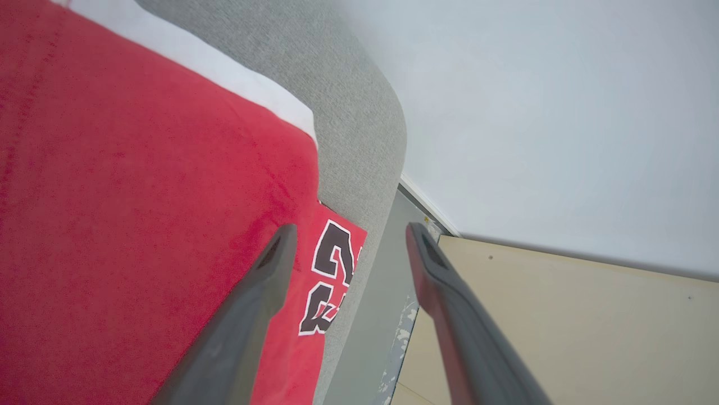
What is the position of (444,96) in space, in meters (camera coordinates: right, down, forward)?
(0.127, -0.192, 0.411)

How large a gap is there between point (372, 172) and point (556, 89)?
10.18 inches

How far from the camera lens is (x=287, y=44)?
211 mm

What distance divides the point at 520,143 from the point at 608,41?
0.182m

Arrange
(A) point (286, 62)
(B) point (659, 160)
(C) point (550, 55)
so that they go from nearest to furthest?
(A) point (286, 62) → (C) point (550, 55) → (B) point (659, 160)

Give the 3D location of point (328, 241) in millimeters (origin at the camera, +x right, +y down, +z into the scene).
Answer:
(-28, 15, 247)

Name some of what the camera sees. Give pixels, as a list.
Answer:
- beige panel [562, 325]
- garment [140, 208]

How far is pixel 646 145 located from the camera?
36.2 cm

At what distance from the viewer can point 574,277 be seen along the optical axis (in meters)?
0.686

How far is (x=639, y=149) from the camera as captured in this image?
37.1 cm

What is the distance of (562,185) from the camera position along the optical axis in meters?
0.500

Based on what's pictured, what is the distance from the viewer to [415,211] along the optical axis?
0.834 meters

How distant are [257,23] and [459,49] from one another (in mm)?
253

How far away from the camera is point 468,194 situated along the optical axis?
2.108ft

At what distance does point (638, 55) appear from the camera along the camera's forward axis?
27.1 cm

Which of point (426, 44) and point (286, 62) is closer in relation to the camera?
point (286, 62)

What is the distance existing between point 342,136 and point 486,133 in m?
0.296

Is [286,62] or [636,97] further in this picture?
[636,97]
